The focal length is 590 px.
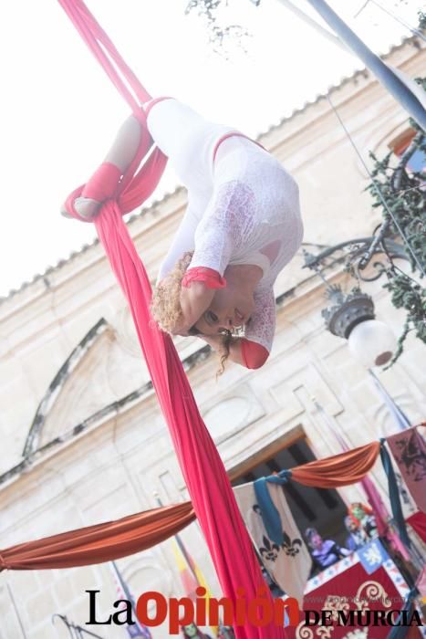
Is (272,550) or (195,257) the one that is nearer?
(195,257)

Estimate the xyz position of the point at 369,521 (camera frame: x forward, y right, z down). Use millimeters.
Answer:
(5355, 1436, 1849)

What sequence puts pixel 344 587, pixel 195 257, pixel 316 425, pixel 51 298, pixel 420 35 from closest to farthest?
pixel 195 257 < pixel 420 35 < pixel 344 587 < pixel 316 425 < pixel 51 298

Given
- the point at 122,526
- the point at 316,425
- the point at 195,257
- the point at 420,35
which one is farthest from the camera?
the point at 316,425

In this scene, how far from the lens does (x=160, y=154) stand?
212cm

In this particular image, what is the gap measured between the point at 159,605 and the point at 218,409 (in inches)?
158

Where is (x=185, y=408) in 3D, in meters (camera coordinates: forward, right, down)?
(1.87, -0.09, 0.28)

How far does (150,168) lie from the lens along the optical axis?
214cm

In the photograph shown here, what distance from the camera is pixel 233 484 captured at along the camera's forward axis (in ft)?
21.0

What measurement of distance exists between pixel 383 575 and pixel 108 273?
4606 millimetres

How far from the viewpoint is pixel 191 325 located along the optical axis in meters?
1.61

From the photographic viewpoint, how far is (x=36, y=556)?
338 centimetres

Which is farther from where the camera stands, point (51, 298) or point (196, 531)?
point (51, 298)

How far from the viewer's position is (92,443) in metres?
6.30

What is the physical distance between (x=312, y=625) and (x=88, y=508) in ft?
8.21

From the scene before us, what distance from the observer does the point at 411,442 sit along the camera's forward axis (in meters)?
4.88

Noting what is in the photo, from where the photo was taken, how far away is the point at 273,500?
4.16 m

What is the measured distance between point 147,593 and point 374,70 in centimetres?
218

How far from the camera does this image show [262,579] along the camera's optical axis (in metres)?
1.80

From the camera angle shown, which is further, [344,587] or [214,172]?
[344,587]

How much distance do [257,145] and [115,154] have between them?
1.89 feet

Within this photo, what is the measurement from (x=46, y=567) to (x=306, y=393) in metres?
3.45

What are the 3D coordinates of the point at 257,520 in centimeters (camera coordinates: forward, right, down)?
(403, 31, 138)
